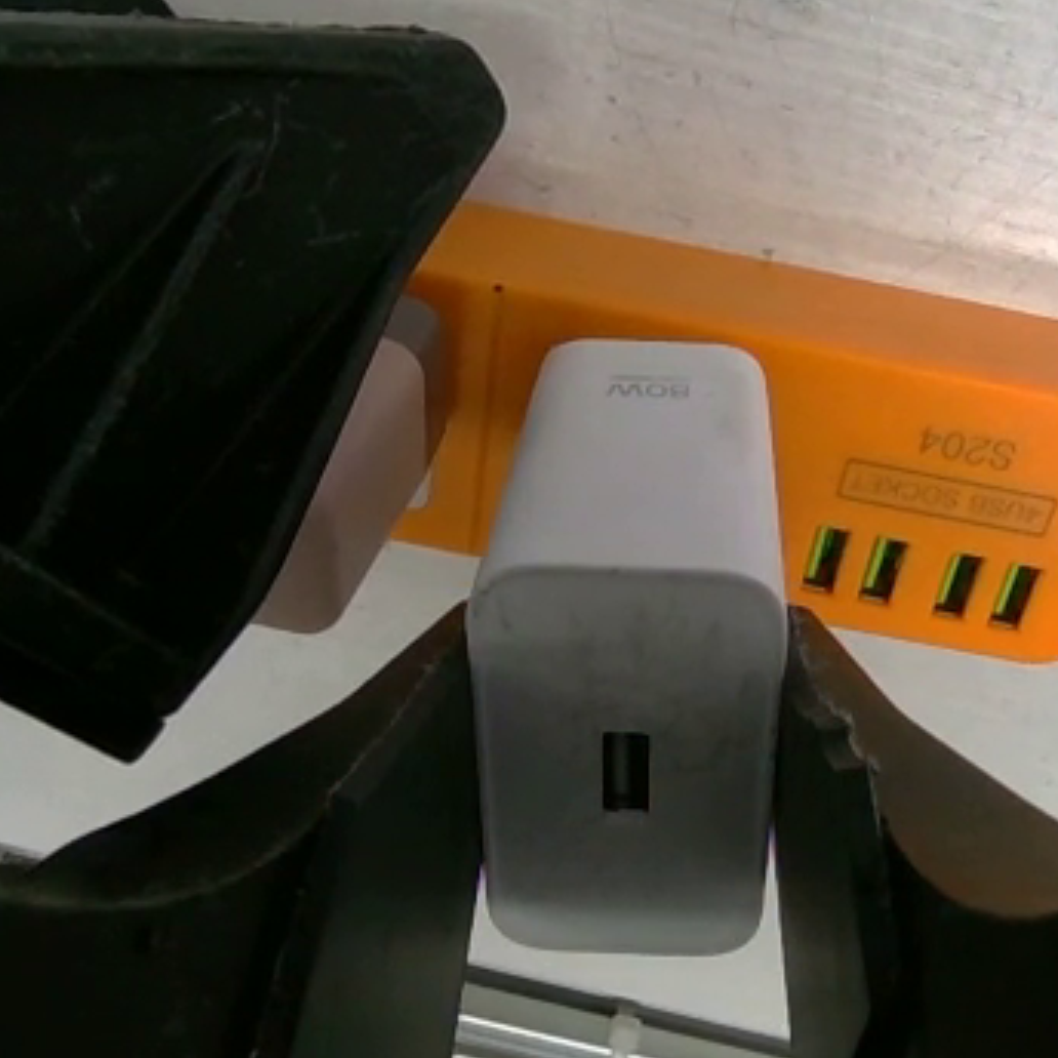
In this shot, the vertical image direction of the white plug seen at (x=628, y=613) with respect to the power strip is down.
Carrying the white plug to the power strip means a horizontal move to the right in the frame.
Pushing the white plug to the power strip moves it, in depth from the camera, farther
